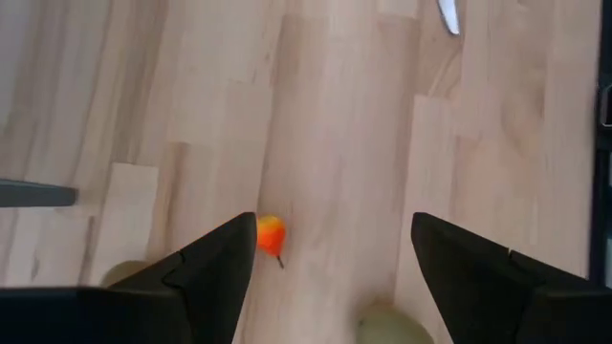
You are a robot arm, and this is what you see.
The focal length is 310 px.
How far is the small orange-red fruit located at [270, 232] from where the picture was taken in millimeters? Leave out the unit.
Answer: 257
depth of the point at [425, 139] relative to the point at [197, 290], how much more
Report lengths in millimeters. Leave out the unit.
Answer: 238
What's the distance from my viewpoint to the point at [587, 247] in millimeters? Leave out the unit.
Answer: 308
